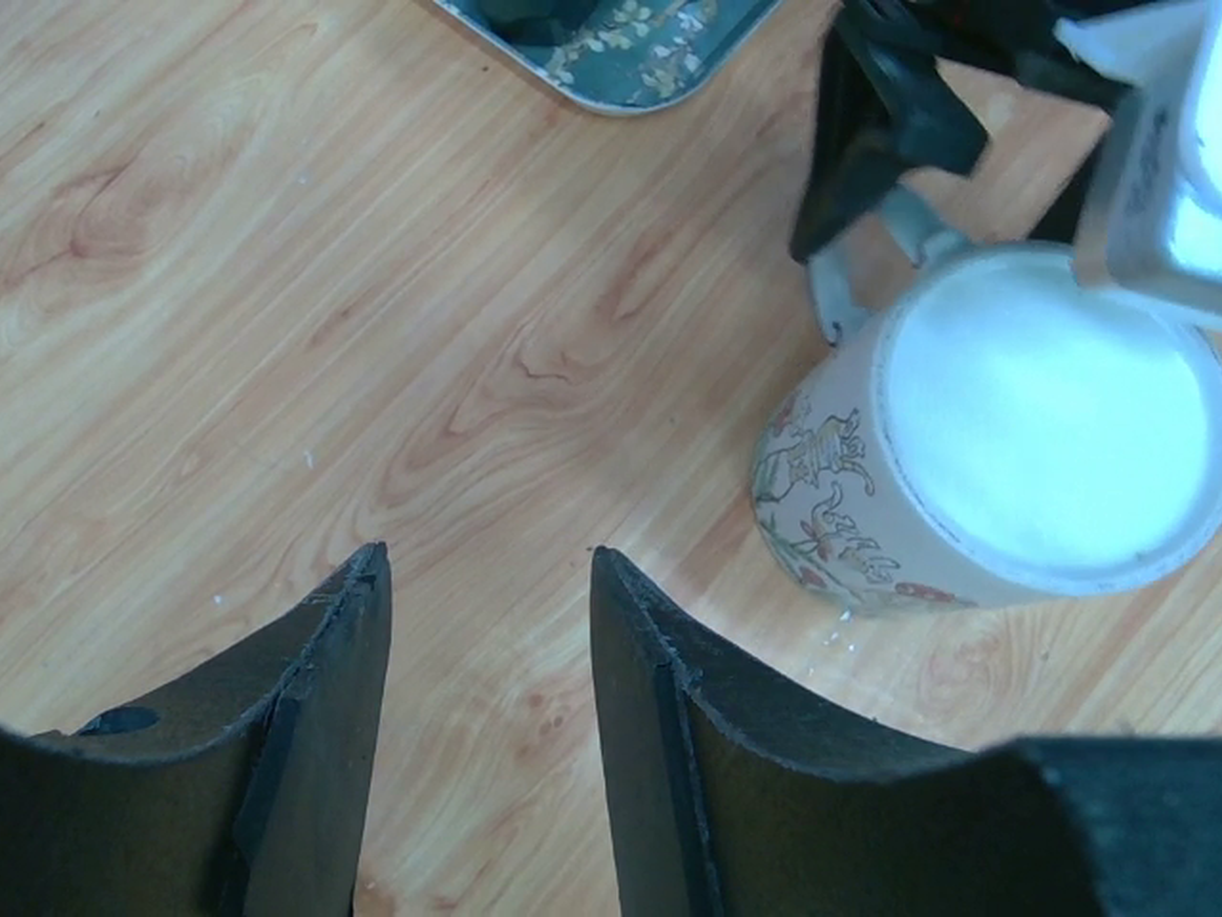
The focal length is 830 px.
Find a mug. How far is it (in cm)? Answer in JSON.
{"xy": [995, 463], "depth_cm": 21.9}
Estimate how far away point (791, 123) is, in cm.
36.6
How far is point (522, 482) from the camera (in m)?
0.33
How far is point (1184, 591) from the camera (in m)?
0.32
